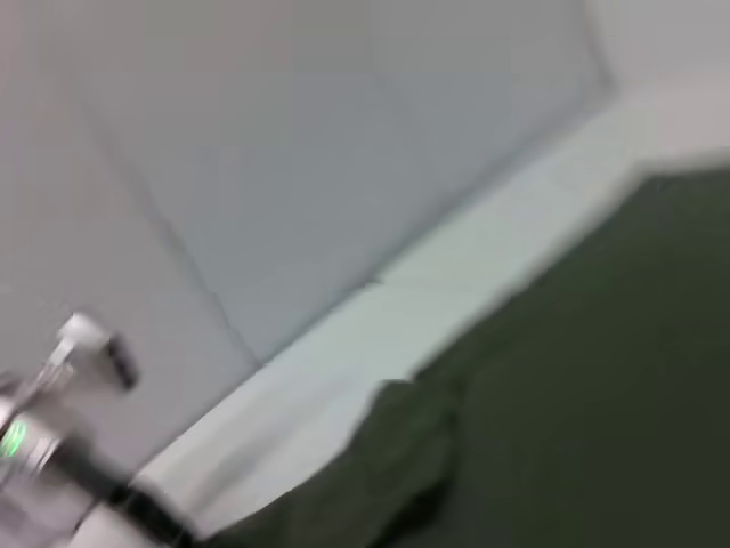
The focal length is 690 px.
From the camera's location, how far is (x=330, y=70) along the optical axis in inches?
38.21

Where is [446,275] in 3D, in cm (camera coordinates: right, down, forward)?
(9.2, 0.1, 85.3)

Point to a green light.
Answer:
(14, 437)

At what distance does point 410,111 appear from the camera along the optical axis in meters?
1.045

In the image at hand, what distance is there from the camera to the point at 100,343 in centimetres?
58.6

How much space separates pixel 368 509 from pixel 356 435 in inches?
4.00

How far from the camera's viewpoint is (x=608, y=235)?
2.310ft

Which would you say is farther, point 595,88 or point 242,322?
point 595,88

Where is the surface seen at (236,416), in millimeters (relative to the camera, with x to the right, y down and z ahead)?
(-163, 169, 833)

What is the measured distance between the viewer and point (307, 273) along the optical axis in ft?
3.186

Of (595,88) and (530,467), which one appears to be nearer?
(530,467)

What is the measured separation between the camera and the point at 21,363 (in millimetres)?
788

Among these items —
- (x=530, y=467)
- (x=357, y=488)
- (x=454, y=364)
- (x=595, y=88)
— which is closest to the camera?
(x=530, y=467)

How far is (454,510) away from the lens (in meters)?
0.456

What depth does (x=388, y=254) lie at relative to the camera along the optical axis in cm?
104.3

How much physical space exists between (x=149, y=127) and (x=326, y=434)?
44.4 cm

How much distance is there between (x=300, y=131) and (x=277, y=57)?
10.0 cm

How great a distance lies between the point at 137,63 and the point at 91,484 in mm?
520
